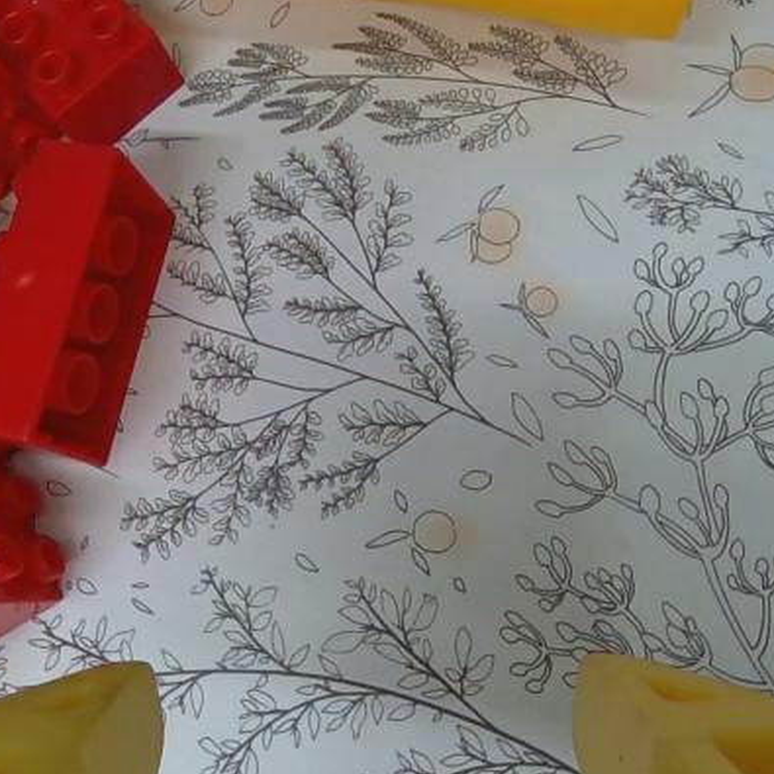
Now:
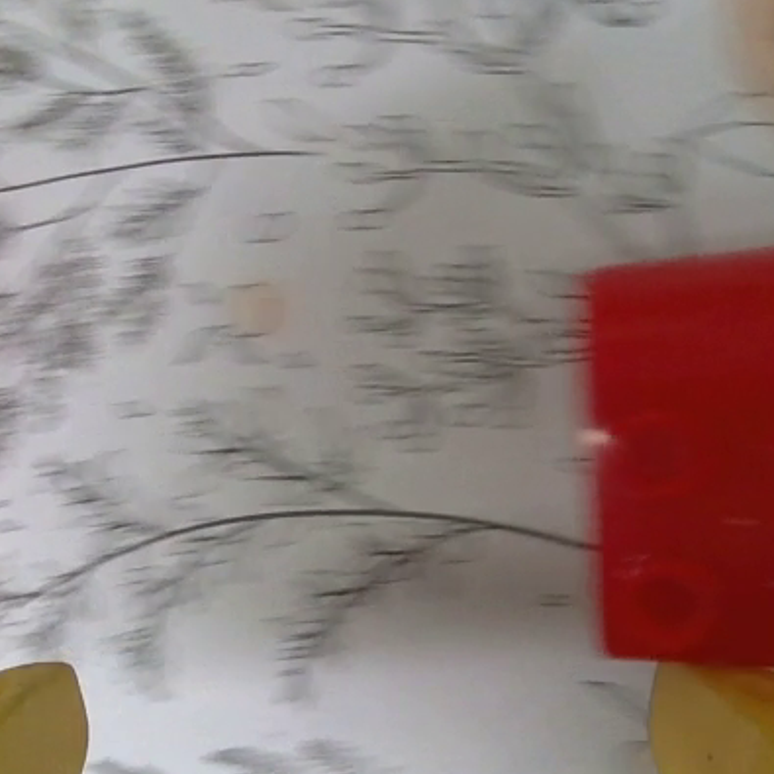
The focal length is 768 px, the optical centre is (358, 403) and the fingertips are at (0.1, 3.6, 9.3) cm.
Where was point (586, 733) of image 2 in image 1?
out of view
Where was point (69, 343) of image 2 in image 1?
[265, 485]
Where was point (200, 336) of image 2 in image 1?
[385, 531]
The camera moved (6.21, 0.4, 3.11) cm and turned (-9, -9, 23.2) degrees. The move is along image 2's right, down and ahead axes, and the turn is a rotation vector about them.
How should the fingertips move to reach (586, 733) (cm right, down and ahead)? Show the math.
Same point in image 1: out of view, so can't triangulate
Depth by eye ~ 10.7 cm
Right of the camera = (x - centre x) * depth / focal length = (586 - 358) * 10.7 / 768 = 3.2 cm
Down from the camera = (y - centre y) * depth / focal length = (733 - 403) * 10.7 / 768 = 4.6 cm
Offset = (right, down, depth) - fingertips = (3.2, 4.6, 10.7) - (0.1, 3.6, 9.3) = (3.1, 1.0, 1.4) cm
If I closed now, would that point be between the fingertips? maybe
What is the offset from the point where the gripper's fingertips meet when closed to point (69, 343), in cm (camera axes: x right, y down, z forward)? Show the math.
Same point in image 1: (265, 485)
Lens distortion: small
Without the rotation = (265, 485) rotated by (9, 9, -23.2) degrees = (399, 373)
Shift in x = 399 - 69 = 330 px
Pixels from centre = 399 - 358 = 41 px
Depth = (focal length * move right - pixels from centre * move ahead) / shift = (768 * 6.21 - 41 * 3.11) / 330 = (4769.28 - 127.51) / 330 = 4641.77 / 330 = 14.1 cm
Right of the camera = (x - centre x) * depth / focal length = (69 - 358) * 14.1 / 768 = -5.3 cm
Down from the camera = (y - centre y) * depth / focal length = (343 - 403) * 14.1 / 768 = -1.1 cm
Offset = (right, down, depth) - fingertips = (-5.3, -1.1, 14.1) - (0.1, 3.6, 9.3) = (-5.4, -4.7, 4.8) cm
If I closed now, would that point be between the fingertips? no
